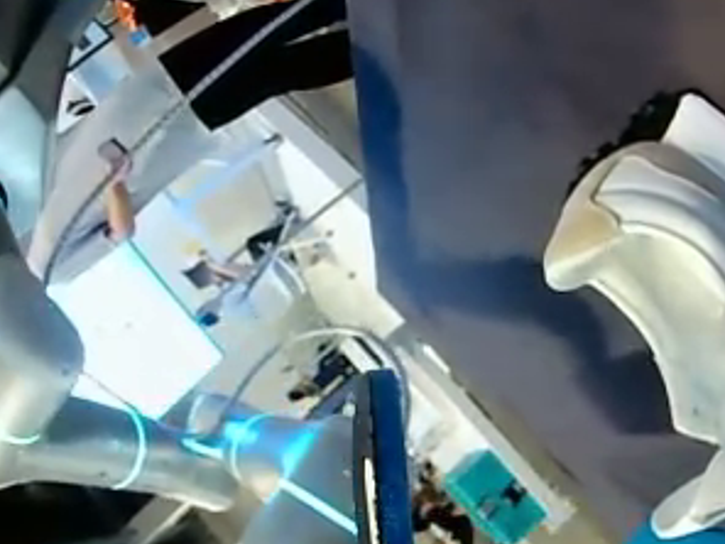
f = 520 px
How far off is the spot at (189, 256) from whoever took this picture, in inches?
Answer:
Roughly 144.9 in from the viewpoint.
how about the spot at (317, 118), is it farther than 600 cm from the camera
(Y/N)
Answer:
N
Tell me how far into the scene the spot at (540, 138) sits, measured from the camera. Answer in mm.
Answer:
It's about 355 mm away.
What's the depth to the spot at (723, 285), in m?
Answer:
It's about 0.172 m away.
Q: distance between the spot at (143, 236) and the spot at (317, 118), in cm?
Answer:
I get 140.8 cm.
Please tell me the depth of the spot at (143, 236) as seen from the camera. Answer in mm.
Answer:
About 3337 mm.
